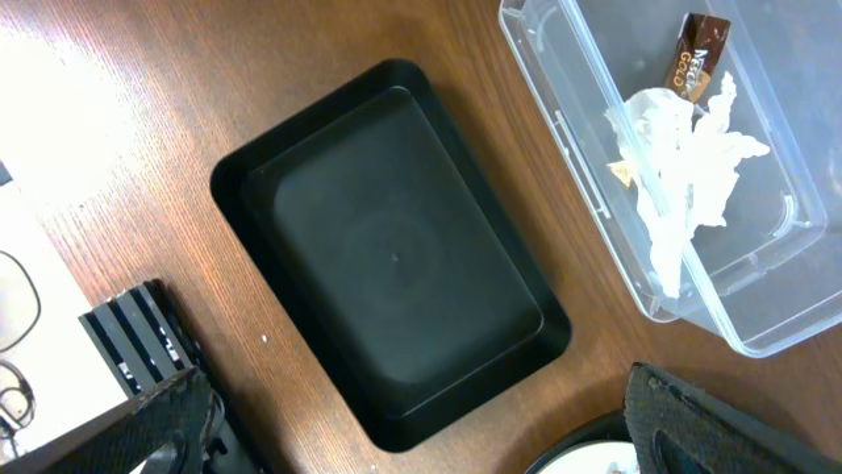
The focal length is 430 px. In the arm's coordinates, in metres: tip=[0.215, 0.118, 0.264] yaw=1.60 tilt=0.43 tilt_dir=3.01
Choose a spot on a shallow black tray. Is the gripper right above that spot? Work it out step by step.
Shallow black tray: pixel (394, 250)
Where the gripper would land: (399, 266)
Gap right in the picture ≈ -0.005 m
Gap up in the picture ≈ 0.014 m
Picture right, in the arm's axes = (cos(yaw), sin(yaw)) = (cos(1.60), sin(1.60)) = (-0.029, 1.000)
Picture up, in the arm's axes = (-sin(yaw), cos(yaw)) = (-1.000, -0.029)
Move = gap right × picture right + gap up × picture up = -0.005 × (-0.029, 1.000) + 0.014 × (-1.000, -0.029) = (-0.014, -0.005) m
Target = tip + move = (0.215, 0.118) + (-0.014, -0.005) = (0.201, 0.113) m
Length of the move = √((-0.014)² + (-0.005)²) = 0.015 m
Lined up (within 0.02 m)? 0.015 < 0.02, so yes
